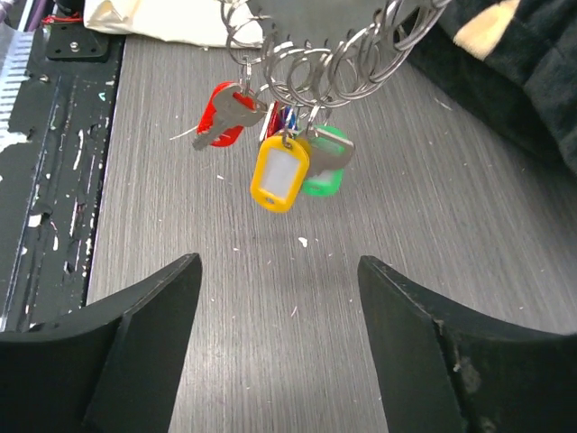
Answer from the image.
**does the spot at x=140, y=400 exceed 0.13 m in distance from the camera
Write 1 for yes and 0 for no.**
0

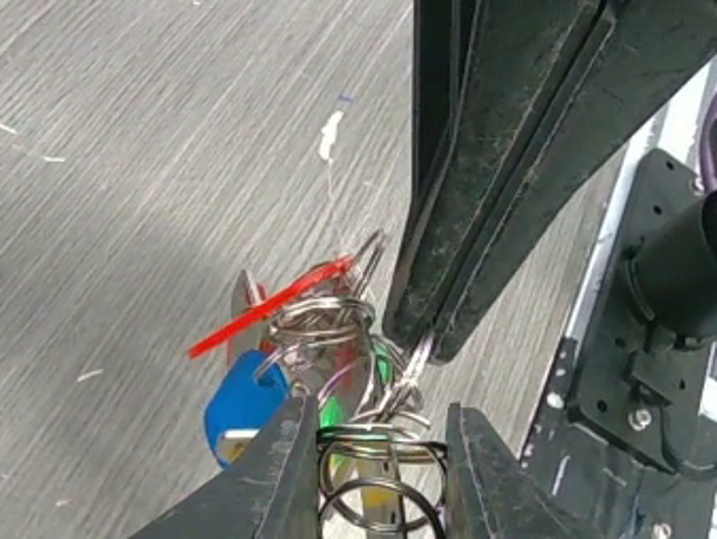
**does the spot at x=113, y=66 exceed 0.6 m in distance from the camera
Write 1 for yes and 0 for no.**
0

